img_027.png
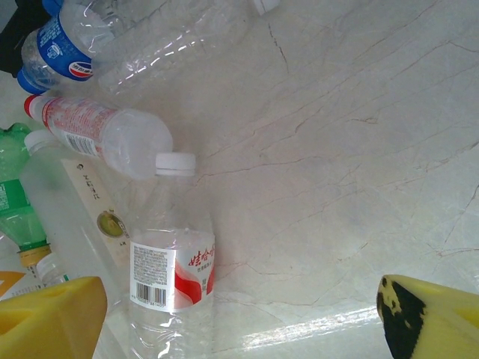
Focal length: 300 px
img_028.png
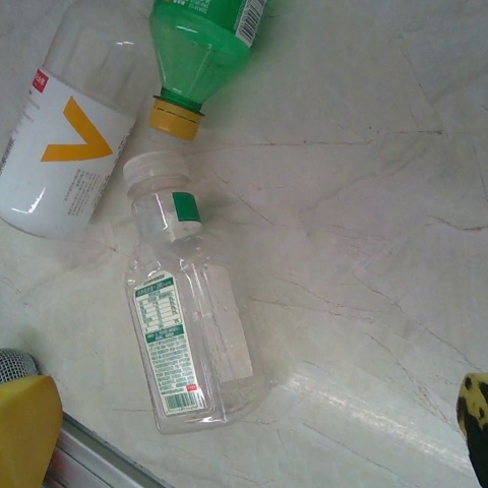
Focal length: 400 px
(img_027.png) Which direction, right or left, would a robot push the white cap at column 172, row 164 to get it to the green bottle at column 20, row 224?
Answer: left
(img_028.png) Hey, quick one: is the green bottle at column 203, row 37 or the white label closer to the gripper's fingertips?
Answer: the white label
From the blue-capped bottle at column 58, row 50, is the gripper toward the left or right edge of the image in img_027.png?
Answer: right
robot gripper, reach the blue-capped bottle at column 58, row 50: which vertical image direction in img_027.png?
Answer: up
